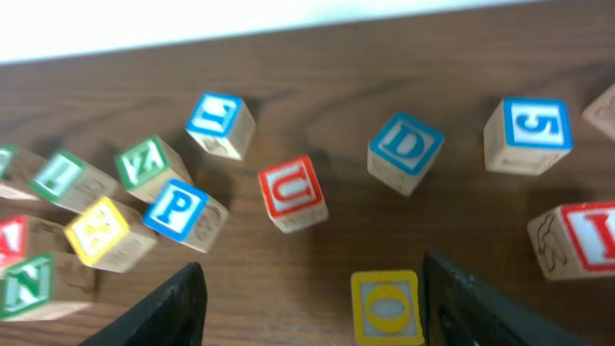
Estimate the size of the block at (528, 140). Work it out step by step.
Real size ~ 4.2 cm
Endpoints: (528, 98), (528, 174)
Apparent size = 174 - 98 = 76 px
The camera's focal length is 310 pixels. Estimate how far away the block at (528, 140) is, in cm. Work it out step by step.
Distance = focal length * real size / apparent size = 310 * 4.2 / 76 = 17.1 cm
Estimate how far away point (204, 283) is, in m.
0.093
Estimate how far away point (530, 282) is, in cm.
15.7
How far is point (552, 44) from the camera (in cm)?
21.2
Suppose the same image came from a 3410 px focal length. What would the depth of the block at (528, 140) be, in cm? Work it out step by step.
Distance = focal length * real size / apparent size = 3410 * 4.2 / 76 = 188.4 cm
